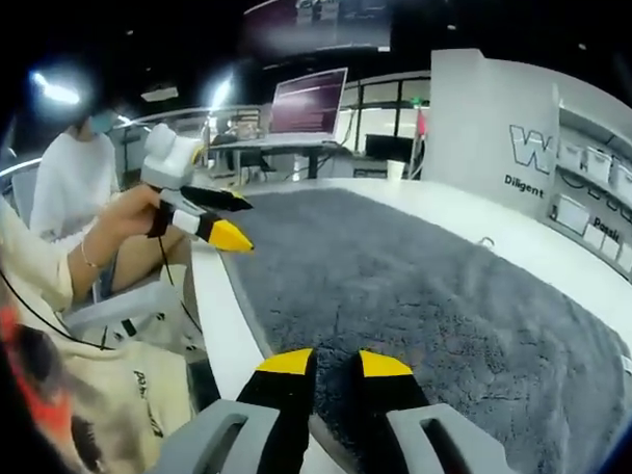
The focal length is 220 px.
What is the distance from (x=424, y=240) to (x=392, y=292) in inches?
5.52

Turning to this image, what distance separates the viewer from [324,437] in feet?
0.228

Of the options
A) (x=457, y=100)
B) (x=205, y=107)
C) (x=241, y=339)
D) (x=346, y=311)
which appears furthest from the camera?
(x=205, y=107)

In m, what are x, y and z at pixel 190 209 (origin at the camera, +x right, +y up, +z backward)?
(-0.142, 0.033, -0.220)

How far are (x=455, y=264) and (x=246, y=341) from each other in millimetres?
230

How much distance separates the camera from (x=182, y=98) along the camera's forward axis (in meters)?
4.063

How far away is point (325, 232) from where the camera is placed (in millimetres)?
284

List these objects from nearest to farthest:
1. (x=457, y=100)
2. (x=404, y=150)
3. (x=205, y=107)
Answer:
(x=457, y=100), (x=404, y=150), (x=205, y=107)

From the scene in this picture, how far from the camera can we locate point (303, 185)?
606mm

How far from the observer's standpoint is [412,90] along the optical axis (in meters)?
2.900

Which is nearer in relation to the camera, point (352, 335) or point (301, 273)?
point (352, 335)

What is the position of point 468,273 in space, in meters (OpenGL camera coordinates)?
(0.167, -0.038, -0.197)

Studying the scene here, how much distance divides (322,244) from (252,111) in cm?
592.1

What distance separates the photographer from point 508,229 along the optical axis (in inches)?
16.21

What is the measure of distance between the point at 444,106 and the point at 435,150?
2.048 feet

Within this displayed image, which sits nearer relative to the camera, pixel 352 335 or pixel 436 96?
pixel 352 335

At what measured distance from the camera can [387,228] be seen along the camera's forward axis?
1.012ft

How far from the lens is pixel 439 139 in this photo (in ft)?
7.406

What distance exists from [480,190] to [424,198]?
2215mm

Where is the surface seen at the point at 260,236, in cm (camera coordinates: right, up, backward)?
(-6.9, 0.1, -26.7)

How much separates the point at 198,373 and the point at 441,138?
118.12 inches

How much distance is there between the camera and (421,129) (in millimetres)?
2243

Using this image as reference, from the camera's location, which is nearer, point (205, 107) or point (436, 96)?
point (436, 96)
